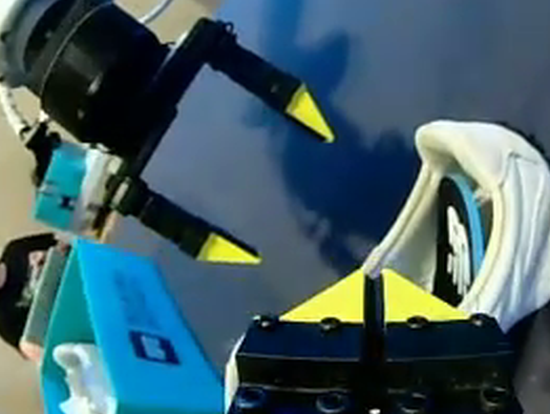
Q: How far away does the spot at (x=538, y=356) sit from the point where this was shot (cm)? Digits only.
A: 23.7
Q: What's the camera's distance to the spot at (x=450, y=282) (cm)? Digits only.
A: 24.5
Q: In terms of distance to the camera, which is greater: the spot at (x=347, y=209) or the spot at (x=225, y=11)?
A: spot at (x=225, y=11)
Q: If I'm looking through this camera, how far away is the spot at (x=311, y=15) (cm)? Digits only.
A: 57.8
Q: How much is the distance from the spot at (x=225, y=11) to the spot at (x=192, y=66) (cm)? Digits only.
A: 70.5
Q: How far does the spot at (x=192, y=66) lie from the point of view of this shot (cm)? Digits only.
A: 25.6
